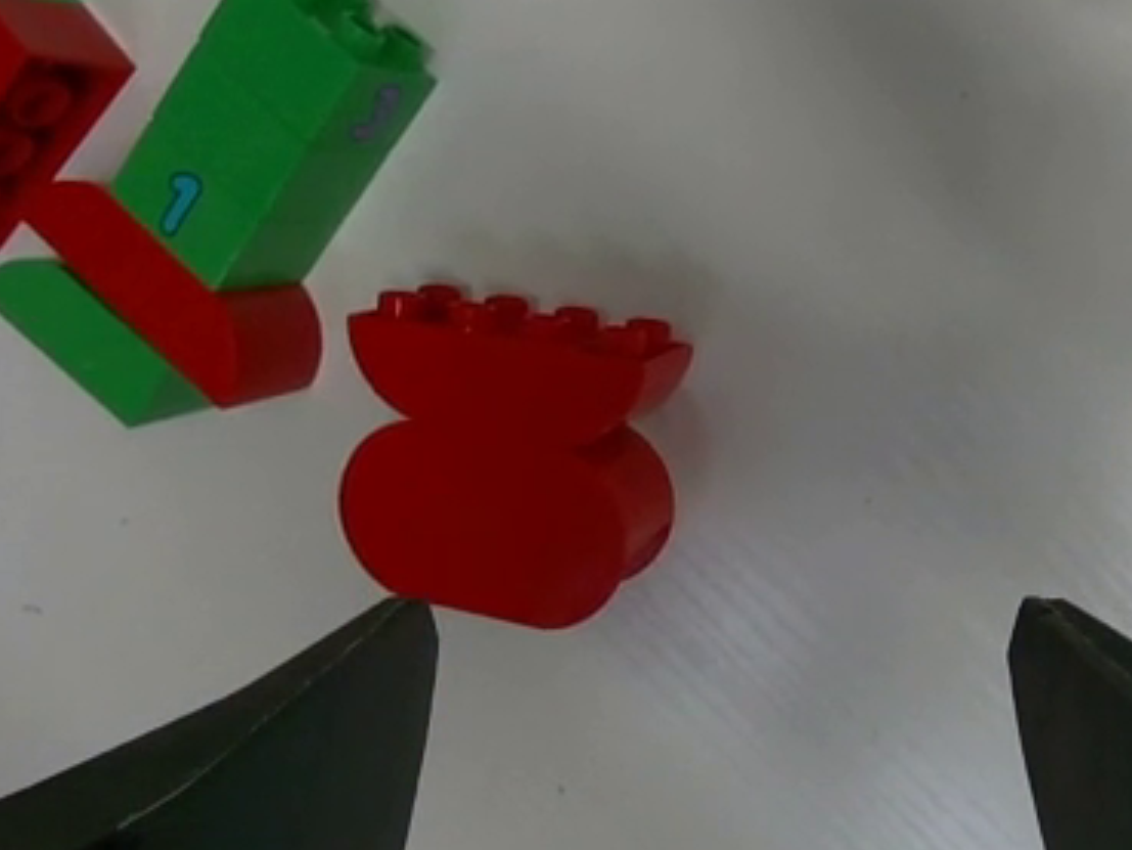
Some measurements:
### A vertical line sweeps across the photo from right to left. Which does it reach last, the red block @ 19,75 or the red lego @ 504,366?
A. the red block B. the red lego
A

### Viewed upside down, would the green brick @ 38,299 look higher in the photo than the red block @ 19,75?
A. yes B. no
A

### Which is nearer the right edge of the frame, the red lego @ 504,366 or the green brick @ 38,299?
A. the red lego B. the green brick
A

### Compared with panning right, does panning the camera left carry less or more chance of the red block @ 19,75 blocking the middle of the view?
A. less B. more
B

